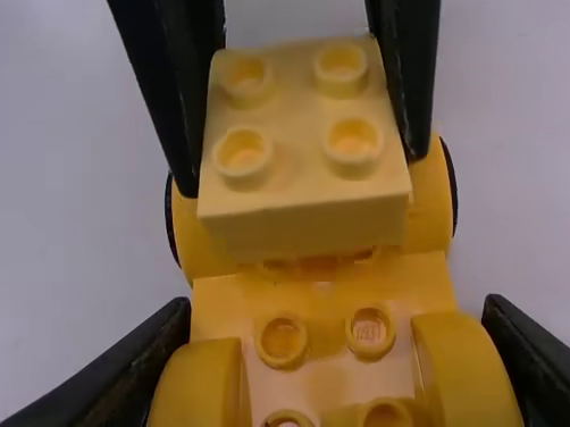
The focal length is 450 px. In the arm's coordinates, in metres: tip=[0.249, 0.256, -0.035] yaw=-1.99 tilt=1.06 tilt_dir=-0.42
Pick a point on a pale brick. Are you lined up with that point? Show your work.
Pale brick: at (303, 194)
Where the gripper would land if lowered straight down: (340, 323)
Offset right in the picture ≈ -0.005 m
Offset up in the picture ≈ 0.010 m
Picture right, in the arm's axes = (cos(yaw), sin(yaw)) = (cos(-1.99), sin(-1.99)) = (-0.407, -0.913)
Picture up, in the arm's axes = (-sin(yaw), cos(yaw)) = (0.913, -0.407)
Move = offset right × picture right + offset up × picture up = -0.005 × (-0.407, -0.913) + 0.010 × (0.913, -0.407) = (0.011, 0.000) m
New position = tip + move = (0.249, 0.256) + (0.011, 0.000) = (0.260, 0.256) m
Distance to move = √(0.011² + 0.000²) = 0.011 m
Lined up (within 0.02 m)? 0.011 < 0.02, so yes
